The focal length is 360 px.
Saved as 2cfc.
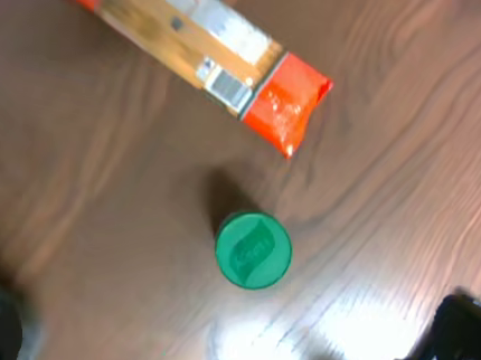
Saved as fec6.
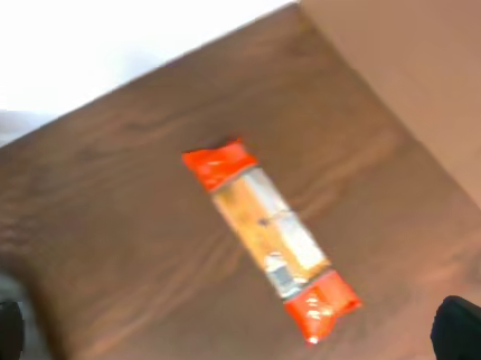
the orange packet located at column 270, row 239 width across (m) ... 0.083
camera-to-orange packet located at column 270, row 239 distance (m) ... 0.504
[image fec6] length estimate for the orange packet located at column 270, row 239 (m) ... 0.301
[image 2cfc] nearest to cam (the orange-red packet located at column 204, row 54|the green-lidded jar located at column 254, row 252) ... green-lidded jar
